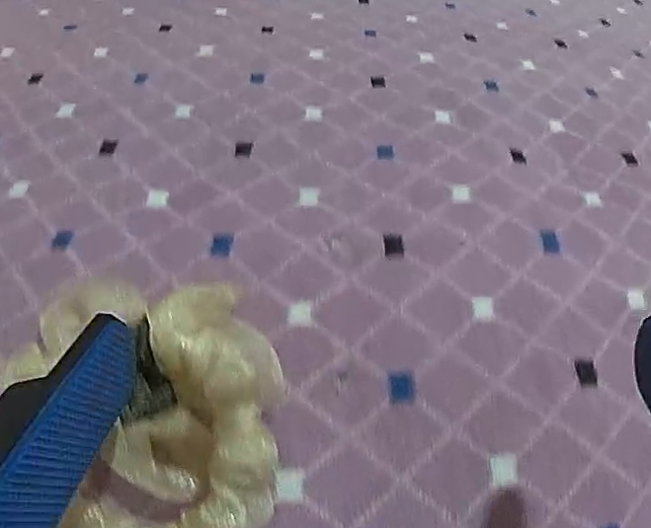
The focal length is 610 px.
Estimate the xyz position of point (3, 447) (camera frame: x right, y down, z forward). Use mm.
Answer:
(-46, 28, 76)

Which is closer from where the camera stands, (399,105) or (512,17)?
(399,105)

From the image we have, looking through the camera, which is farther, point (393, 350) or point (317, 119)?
point (317, 119)

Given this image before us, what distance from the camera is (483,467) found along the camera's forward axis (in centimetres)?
15.0

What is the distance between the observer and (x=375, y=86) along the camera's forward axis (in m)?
0.264

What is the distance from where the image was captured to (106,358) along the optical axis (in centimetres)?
10.9

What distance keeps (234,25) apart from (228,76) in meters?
0.056

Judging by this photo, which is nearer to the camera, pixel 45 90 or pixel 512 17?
pixel 45 90

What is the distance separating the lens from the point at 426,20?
1.048 feet

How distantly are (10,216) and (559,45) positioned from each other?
29.1 centimetres

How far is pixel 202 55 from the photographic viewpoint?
10.81 inches

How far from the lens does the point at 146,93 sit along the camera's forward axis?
250 millimetres

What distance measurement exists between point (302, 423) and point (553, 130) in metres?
0.171

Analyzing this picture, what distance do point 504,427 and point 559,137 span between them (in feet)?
0.464

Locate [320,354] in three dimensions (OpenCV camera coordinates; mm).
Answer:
(-2, 25, 168)

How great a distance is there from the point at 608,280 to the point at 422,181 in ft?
0.248

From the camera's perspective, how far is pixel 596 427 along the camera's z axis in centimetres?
15.5

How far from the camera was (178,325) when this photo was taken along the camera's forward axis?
0.470ft

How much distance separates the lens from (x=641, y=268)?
0.191 metres

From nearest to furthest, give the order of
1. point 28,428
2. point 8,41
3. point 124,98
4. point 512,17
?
point 28,428, point 124,98, point 8,41, point 512,17

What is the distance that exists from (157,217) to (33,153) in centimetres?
6.6

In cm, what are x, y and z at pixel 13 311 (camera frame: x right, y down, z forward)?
(-9.5, 1.8, 17.0)

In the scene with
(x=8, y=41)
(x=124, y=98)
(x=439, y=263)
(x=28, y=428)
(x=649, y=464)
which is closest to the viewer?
(x=28, y=428)
